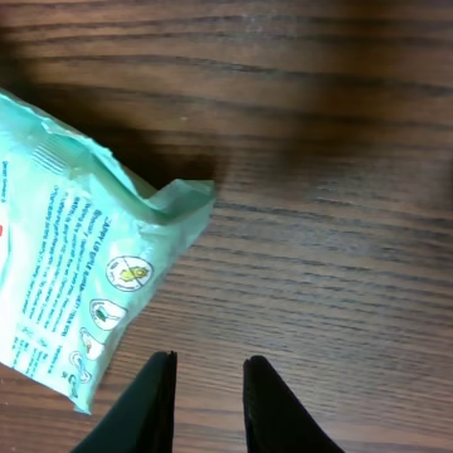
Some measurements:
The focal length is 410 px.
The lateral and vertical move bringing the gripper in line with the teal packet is 4.2 centimetres to the left and 2.2 centimetres up.
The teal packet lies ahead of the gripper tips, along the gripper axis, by 2.8 centimetres.
